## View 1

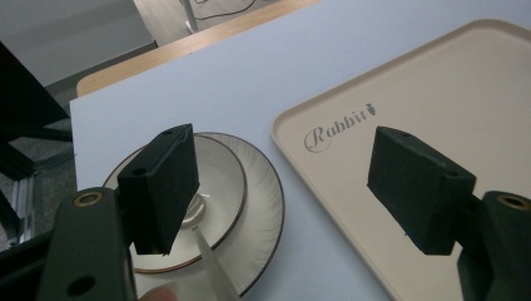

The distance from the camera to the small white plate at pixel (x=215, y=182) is 25 centimeters.
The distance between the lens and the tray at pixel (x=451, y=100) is 32 centimeters.
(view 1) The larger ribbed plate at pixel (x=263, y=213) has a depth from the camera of 25 centimeters.
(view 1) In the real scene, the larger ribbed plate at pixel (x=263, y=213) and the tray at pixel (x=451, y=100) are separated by 26 centimeters, point to point.
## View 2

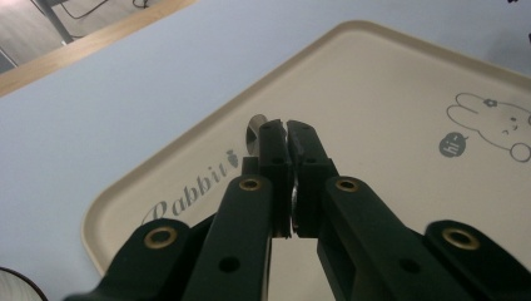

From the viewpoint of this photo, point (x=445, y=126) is 25 centimeters away.
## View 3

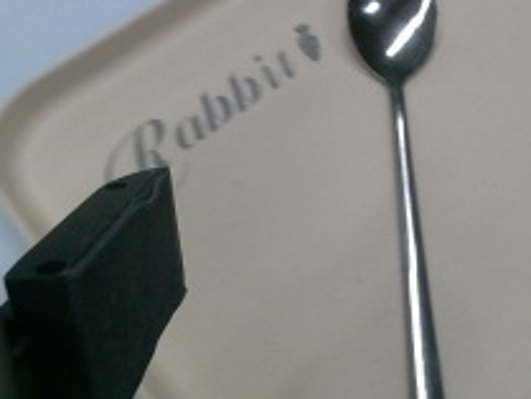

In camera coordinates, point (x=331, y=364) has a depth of 16 centimeters.
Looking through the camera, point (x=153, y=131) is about 21 centimeters away.
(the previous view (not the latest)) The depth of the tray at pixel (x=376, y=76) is 30 centimeters.
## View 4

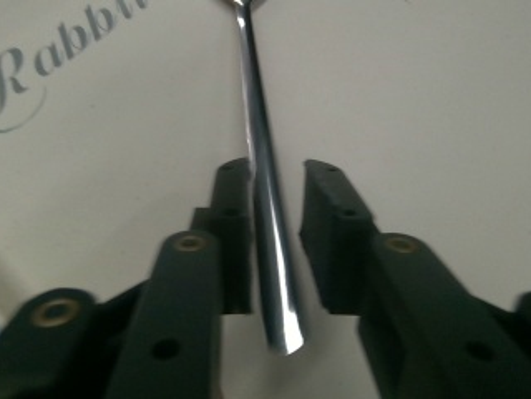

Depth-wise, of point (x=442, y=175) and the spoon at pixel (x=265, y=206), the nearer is the spoon at pixel (x=265, y=206).
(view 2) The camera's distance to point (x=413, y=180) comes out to 22 centimeters.
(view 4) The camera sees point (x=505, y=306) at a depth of 13 centimeters.
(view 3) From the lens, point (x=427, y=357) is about 16 centimeters away.
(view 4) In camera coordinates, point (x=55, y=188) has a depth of 13 centimeters.
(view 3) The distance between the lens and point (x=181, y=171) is 20 centimeters.
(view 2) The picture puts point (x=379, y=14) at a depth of 38 centimeters.
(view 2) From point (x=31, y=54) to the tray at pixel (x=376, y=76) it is 216 centimeters.
